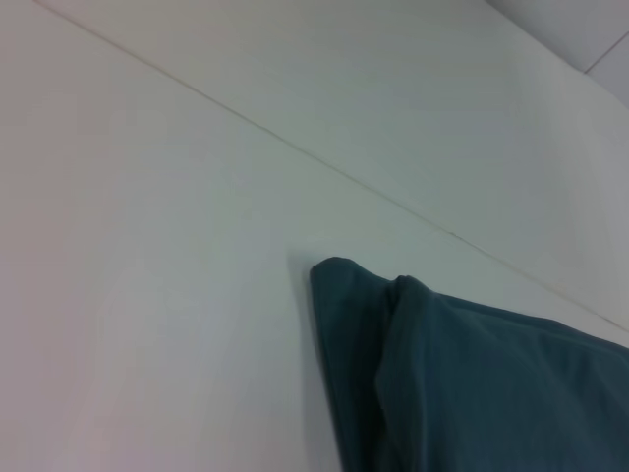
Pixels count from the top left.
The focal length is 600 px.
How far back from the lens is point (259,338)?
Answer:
about 23.4 centimetres
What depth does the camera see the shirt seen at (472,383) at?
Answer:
about 24.8 centimetres
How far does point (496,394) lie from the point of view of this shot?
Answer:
about 25.6 centimetres
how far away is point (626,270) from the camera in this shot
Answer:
about 50.9 centimetres
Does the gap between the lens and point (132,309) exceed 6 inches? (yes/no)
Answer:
yes
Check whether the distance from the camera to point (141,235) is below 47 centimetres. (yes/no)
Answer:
yes
